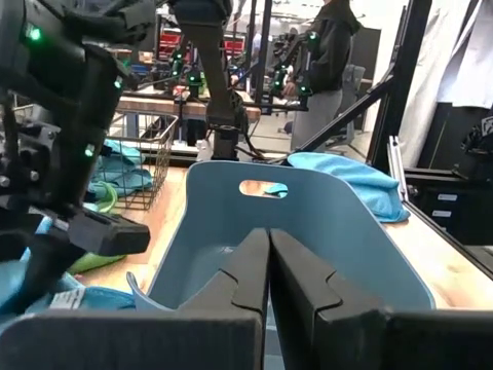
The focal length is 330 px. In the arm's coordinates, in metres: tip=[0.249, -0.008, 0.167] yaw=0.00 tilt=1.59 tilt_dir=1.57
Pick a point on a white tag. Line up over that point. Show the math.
White tag: at (68, 299)
Where the gripper would land: below the image
Gap right in the image ~ -0.143 m
Gap up in the image ~ 0.130 m
Image right, in the arm's axes = (cos(yaw), sin(yaw)) = (cos(0.00), sin(0.00)) = (1.000, 0.000)
Image up, in the arm's axes = (-sin(yaw), cos(yaw)) = (0.000, 1.000)
Move = gap right * image right + gap up * image up = -0.143 * (1.000, 0.000) + 0.130 * (0.000, 1.000) = (-0.143, 0.130) m
Target = tip + move = (0.249, -0.008) + (-0.143, 0.130) = (0.106, 0.122) m
Length of the move = sqrt((-0.143)**2 + 0.130**2) = 0.193 m
Lined up already (within 0.02 m)? 0.193 >= 0.02, so no
